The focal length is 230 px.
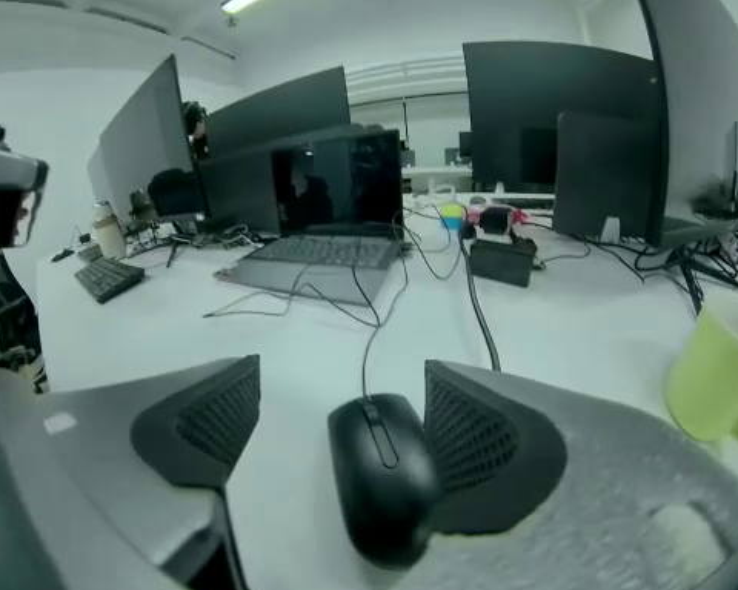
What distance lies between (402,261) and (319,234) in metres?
0.229

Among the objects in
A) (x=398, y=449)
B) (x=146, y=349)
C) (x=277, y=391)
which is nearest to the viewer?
(x=398, y=449)

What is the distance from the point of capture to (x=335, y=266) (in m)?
0.375

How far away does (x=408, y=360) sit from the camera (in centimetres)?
22.1

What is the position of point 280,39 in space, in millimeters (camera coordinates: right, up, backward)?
(-1147, 3531, -1883)

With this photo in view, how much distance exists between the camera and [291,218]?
1.704ft

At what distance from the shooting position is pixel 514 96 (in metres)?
0.389

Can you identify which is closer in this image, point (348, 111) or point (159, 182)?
point (159, 182)

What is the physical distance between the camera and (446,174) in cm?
253.1

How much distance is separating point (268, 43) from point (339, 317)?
13.729 ft

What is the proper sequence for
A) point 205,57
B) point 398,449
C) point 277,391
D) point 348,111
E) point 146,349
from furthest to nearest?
point 205,57, point 348,111, point 146,349, point 277,391, point 398,449

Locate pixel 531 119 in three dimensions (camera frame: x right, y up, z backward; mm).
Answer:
(404, 390, -402)

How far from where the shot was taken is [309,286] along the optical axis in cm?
33.0

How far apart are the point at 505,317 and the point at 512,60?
1.981 feet

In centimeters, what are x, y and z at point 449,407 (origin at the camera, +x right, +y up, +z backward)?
(2.9, -4.1, -8.1)

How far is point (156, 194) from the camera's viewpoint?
41.6 centimetres

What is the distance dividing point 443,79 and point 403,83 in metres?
0.516

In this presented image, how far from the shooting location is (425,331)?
9.95 inches

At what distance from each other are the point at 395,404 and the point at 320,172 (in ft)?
1.489

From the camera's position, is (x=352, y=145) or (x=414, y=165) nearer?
(x=352, y=145)

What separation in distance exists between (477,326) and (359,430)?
17.1cm

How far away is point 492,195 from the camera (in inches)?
31.05

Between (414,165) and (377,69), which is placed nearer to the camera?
(377,69)
